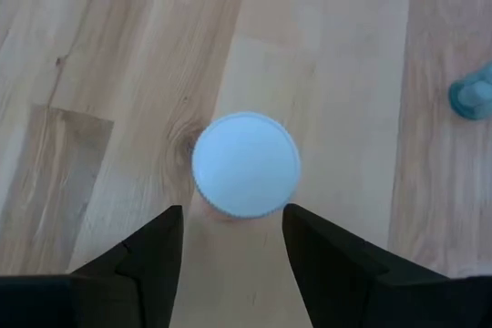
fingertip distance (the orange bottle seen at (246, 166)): 4.4 centimetres.
